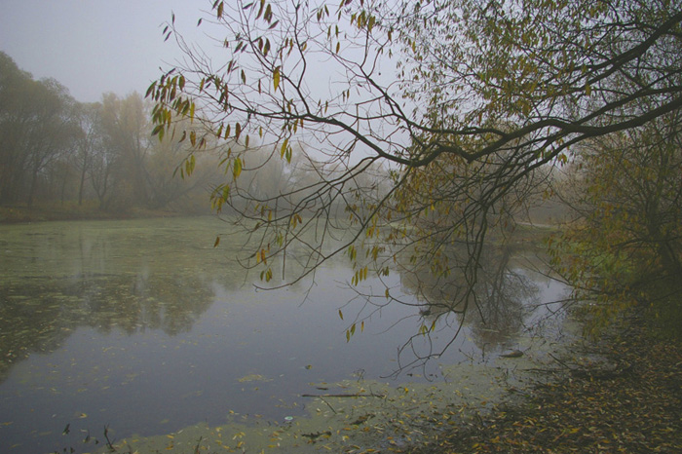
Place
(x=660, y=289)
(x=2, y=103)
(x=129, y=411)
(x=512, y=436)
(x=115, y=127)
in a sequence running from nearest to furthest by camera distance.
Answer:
(x=512, y=436), (x=129, y=411), (x=660, y=289), (x=2, y=103), (x=115, y=127)

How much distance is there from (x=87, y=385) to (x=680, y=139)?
734 cm

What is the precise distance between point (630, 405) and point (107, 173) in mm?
30879

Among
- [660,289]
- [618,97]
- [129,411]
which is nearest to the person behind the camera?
[129,411]

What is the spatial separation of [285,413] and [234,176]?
9.44 feet

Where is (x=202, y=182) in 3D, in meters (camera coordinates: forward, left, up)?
(33.81, 10.53, 3.36)

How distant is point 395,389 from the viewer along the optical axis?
4754 mm

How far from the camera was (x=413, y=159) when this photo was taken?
3.01 metres

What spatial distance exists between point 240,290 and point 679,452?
763 cm

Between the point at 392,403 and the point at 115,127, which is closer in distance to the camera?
the point at 392,403

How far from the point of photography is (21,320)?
6559mm

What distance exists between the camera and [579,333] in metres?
6.88

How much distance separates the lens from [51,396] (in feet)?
14.4

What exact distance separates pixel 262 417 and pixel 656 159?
480 cm

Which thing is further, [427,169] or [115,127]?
[115,127]

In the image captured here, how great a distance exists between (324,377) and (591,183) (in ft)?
14.1

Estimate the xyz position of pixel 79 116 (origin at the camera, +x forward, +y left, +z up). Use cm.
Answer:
(2717, 1594, 674)

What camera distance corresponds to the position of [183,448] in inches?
140

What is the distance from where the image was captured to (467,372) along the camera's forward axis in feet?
17.3

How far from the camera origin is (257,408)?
4285mm

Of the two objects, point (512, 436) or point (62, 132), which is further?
point (62, 132)

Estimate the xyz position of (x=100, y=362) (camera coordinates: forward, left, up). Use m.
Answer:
(5.27, 2.84, -1.61)

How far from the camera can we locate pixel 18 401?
13.9 feet
